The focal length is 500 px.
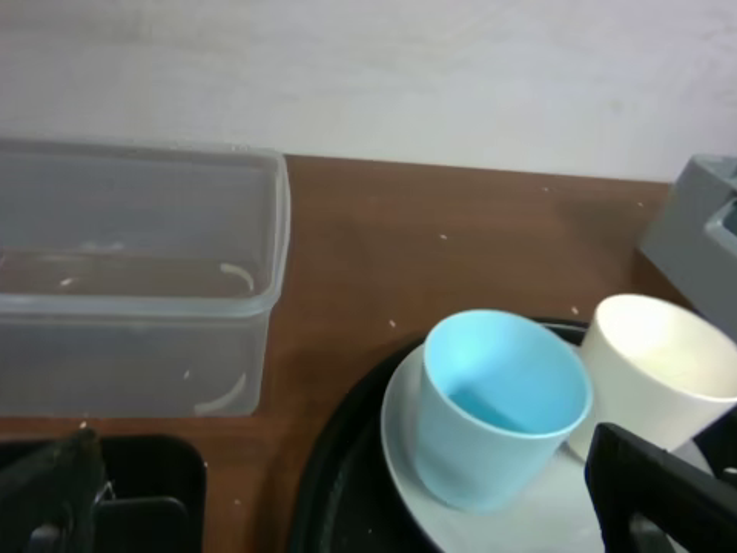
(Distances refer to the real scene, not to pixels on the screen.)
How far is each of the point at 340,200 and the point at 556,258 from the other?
0.227 metres

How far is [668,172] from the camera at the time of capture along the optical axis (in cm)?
69.0

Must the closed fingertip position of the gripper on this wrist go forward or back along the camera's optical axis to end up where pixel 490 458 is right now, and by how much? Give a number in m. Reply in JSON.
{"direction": "forward", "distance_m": 0.122}

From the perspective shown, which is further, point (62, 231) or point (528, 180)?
point (528, 180)

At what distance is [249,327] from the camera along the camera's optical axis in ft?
0.786

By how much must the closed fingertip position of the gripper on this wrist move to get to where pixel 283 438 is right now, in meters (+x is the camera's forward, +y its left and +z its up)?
(0.194, 0.045, -0.061)

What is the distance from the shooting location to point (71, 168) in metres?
0.355

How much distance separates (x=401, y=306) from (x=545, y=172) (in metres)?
0.376

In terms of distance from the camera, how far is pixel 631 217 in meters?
0.596

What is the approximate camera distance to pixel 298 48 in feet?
1.784

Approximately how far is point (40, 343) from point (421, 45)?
487 millimetres

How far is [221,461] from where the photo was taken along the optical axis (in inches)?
10.70

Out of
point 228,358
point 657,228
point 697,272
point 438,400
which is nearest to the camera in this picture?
point 438,400

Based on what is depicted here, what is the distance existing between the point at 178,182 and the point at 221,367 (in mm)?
176

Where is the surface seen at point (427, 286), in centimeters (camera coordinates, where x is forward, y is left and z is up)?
(43.0, -5.0, -0.9)

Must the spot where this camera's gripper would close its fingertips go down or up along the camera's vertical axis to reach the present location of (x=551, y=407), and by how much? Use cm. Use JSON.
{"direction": "down", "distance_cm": 3.0}

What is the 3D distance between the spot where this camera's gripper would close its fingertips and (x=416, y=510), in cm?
17.4

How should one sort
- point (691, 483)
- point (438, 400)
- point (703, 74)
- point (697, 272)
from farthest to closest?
point (703, 74), point (697, 272), point (438, 400), point (691, 483)

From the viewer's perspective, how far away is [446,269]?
0.453m

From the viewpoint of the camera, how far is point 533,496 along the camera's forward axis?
27.7 cm

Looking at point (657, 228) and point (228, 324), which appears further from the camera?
point (657, 228)

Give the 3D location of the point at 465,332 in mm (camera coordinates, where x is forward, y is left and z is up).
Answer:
(260, -50, -29)

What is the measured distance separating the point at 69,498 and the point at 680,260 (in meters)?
0.531

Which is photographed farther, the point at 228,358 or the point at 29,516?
the point at 228,358

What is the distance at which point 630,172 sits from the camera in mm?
683

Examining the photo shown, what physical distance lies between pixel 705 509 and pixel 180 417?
27.7 centimetres

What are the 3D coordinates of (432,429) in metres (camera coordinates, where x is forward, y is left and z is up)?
(0.231, -0.029, -0.071)
